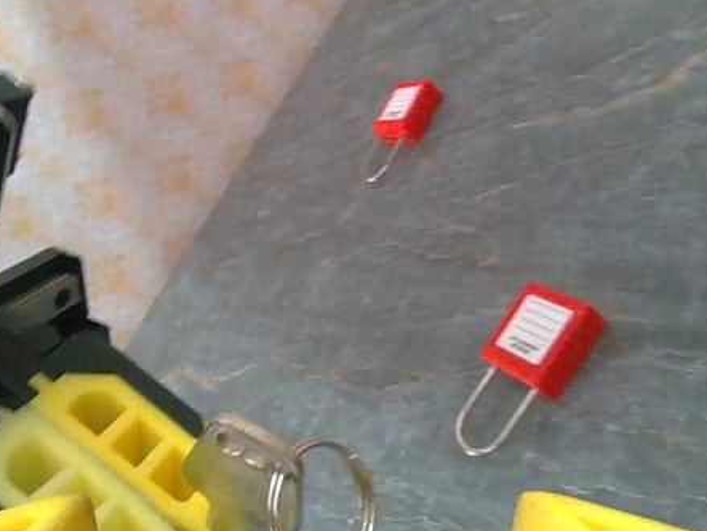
Prompt: Tell me the depth offset from the surface at (629, 493) to the surface at (453, 459).
(1) 3.7 inches (2) 2.4 inches
Response: 2

Prompt: Depth of the surface at (402, 335) from the viewer?
(1) 15.3 inches (2) 31.6 inches
Response: 1

Prompt: how far apart the surface at (583, 384) and the surface at (453, 459)
(1) 0.4 inches (2) 1.6 inches (3) 2.9 inches (4) 0.8 inches
Response: 3

Prompt: depth of the surface at (135, 250) relative to the surface at (683, 301), how much more
(1) 17.3 inches (2) 33.0 inches
Response: 1

Prompt: which is deeper the surface at (583, 384) or the surface at (7, 139)
(1) the surface at (7, 139) (2) the surface at (583, 384)
Response: 2

Prompt: What is the Euclidean distance between the surface at (683, 301) and the surface at (629, 493)?
(1) 5.7 inches (2) 9.6 inches (3) 3.4 inches
Response: 3

Prompt: Next, the distance between the surface at (402, 335) and the surface at (135, 250).
(1) 17.6 inches (2) 26.7 inches
Response: 1

